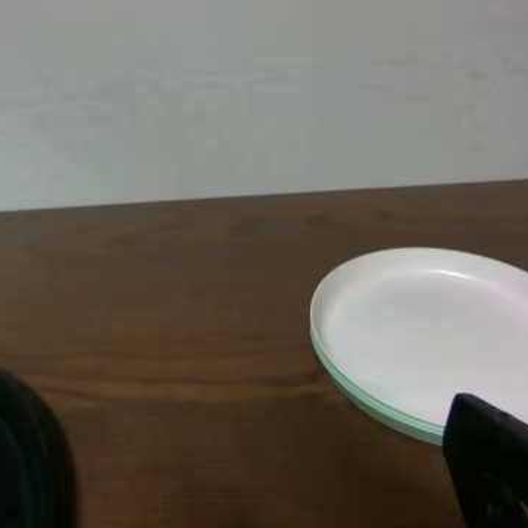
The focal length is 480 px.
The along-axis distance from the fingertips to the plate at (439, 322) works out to 23.9 centimeters.
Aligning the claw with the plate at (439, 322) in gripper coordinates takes 17.9 centimeters to the right and 12.1 centimeters down.
